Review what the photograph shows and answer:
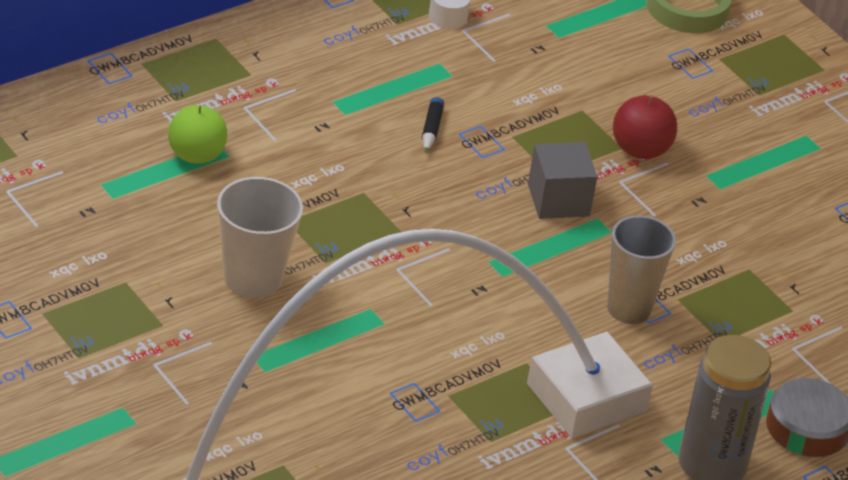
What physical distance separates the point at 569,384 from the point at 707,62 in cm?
61.4

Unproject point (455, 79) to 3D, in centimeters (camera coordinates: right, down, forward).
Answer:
(3.5, -17.9, 355.5)

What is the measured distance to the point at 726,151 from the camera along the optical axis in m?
3.513

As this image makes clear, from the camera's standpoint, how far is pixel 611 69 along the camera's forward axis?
11.809 ft

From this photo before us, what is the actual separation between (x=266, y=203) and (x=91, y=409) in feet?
0.980

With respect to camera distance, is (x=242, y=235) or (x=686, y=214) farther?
(x=686, y=214)

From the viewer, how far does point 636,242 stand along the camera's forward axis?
3.279 metres

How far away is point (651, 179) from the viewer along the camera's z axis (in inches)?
136.36

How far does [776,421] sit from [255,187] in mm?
578

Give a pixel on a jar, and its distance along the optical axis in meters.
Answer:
[725, 409], 3.049 meters

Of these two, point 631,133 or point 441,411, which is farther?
point 631,133

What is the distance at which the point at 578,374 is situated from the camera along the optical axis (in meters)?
3.164

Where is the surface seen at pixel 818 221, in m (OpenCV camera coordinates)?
(0.426, -0.020, 3.442)

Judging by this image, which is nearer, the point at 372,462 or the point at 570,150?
the point at 372,462

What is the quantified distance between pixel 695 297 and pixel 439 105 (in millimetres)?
376

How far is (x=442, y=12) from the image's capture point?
11.840 feet

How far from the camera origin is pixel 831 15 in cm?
378.1

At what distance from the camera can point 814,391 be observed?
3.192 metres

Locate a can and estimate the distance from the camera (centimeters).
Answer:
[808, 417], 316.3 centimeters
